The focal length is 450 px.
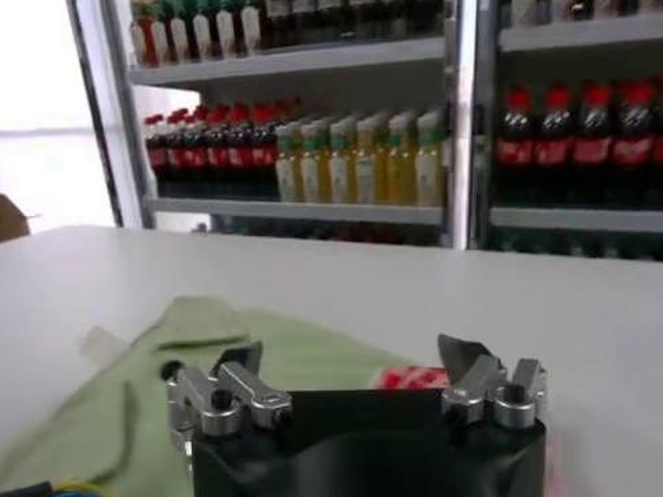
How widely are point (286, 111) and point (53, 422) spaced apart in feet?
3.57

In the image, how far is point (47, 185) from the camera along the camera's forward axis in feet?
8.27

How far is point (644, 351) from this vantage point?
332 millimetres

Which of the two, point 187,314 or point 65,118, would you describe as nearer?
point 187,314

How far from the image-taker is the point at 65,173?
2.44m

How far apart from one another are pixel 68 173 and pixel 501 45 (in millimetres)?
2344

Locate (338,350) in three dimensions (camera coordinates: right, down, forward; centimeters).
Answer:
(0.6, 8.3, 36.3)

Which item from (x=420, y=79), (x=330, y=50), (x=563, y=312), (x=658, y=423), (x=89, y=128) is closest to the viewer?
(x=658, y=423)

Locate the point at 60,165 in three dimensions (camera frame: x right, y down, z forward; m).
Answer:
(-1.459, -0.446, 2.434)

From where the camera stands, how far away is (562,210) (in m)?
0.91

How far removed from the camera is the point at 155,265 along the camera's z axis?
589mm

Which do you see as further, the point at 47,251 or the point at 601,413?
the point at 47,251

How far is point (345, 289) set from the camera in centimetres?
47.7

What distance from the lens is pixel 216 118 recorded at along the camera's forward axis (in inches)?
49.48

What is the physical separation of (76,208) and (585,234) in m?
2.48

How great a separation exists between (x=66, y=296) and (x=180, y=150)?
83.0 centimetres

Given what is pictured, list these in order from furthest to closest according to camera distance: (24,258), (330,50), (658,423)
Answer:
(330,50)
(24,258)
(658,423)

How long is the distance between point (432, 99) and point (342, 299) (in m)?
0.99

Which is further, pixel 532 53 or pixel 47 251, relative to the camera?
pixel 532 53

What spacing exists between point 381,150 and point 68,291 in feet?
2.42

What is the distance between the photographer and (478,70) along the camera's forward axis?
2.714ft

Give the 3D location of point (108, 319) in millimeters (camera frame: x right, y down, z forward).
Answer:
(-224, 71, 453)

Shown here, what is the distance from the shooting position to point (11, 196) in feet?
8.74
